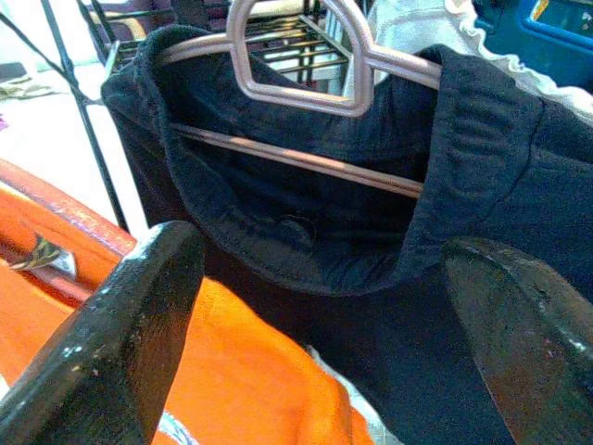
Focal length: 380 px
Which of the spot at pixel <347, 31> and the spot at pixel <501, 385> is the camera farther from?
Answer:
the spot at pixel <347, 31>
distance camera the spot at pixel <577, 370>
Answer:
6.0 cm
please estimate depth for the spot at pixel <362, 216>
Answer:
23.6 cm
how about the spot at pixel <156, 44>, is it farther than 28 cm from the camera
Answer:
no
